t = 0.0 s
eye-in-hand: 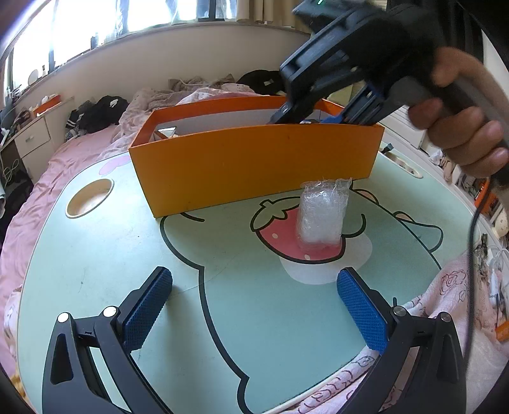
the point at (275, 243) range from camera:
0.139 m.
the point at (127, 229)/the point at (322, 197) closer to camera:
The point at (322, 197).
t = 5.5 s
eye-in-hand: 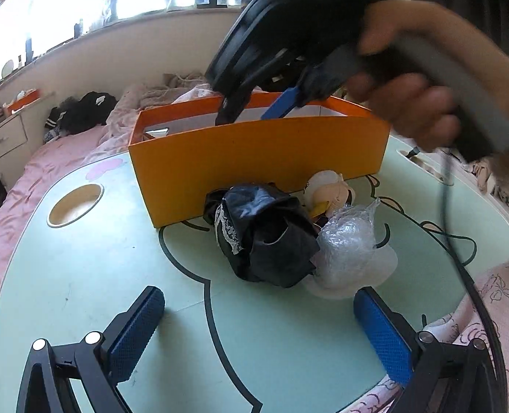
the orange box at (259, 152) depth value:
0.161 m.
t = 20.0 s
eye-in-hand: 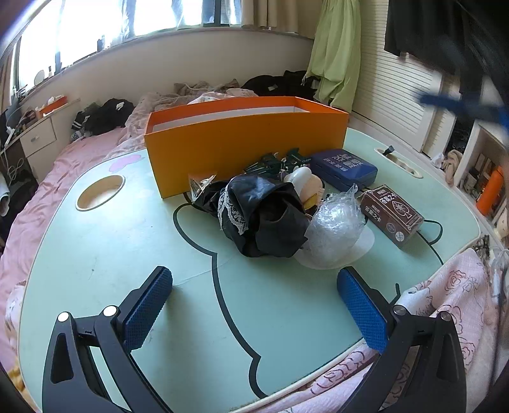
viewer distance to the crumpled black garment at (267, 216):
0.107 m.
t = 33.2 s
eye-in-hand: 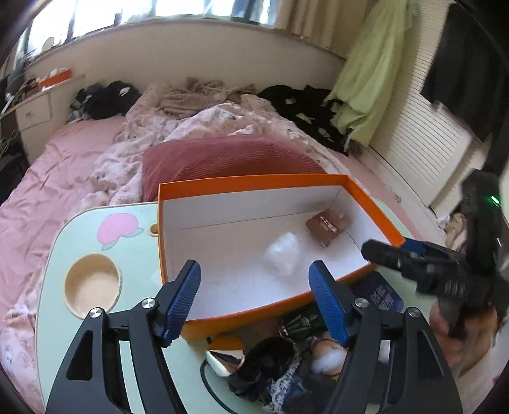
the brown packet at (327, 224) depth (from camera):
0.239 m.
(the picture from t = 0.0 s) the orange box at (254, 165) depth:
0.153 m.
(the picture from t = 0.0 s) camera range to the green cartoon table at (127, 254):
0.127 m.
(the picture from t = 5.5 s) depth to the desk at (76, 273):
0.122 m.
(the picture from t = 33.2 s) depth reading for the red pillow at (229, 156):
0.294 m.
